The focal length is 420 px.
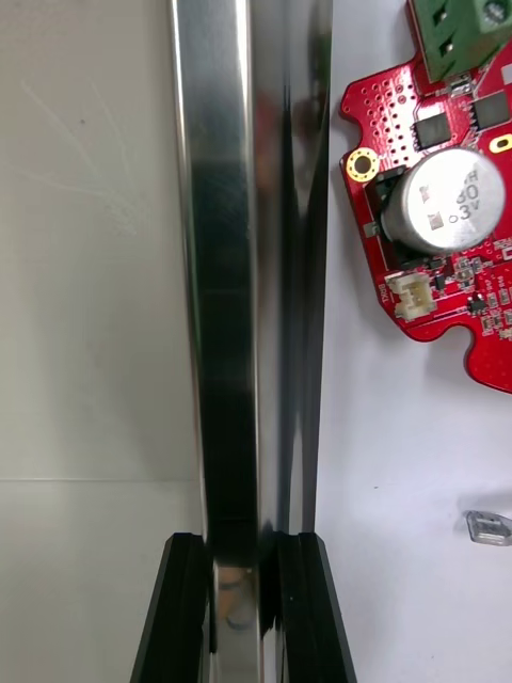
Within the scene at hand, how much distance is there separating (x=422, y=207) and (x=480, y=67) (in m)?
0.033

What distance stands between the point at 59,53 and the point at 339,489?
0.114 metres

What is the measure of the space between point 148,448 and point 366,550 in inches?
2.57

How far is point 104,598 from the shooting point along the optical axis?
5.10 inches

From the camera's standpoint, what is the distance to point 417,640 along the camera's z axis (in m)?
0.125

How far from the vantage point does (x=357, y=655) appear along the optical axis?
129mm

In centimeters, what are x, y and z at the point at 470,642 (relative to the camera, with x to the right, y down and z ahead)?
(6.7, 9.0, 12.5)

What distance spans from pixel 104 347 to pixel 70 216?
0.098 ft

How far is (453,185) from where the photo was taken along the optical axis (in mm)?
61

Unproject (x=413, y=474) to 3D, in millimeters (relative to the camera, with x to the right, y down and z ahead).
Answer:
(42, 34, 106)

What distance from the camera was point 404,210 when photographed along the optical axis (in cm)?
6.3

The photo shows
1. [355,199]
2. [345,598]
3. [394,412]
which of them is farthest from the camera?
[345,598]

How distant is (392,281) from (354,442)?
0.045 metres

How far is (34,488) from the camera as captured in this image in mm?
114

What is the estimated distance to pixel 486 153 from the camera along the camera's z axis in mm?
75

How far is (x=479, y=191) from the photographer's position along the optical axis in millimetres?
61

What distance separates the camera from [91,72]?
0.080m

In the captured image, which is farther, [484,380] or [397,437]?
[397,437]

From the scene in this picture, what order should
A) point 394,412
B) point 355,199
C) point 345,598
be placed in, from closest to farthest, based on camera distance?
1. point 355,199
2. point 394,412
3. point 345,598

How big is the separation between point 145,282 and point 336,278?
0.041 meters

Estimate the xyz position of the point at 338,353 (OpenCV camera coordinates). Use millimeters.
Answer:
(21, 3, 95)

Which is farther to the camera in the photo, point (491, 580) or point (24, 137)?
point (491, 580)
